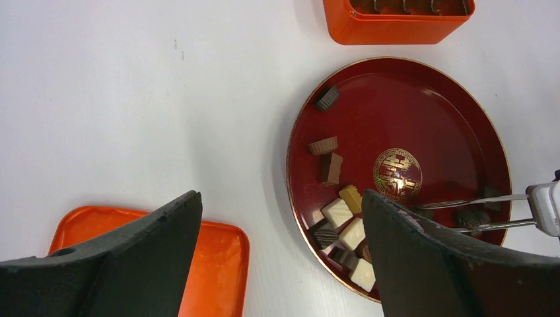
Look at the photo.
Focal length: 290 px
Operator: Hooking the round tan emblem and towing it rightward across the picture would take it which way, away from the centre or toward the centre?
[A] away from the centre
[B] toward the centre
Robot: [A]
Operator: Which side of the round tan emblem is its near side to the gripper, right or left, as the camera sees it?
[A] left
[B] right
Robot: [A]
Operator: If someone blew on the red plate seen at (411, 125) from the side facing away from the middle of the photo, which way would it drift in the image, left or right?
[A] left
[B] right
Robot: [A]
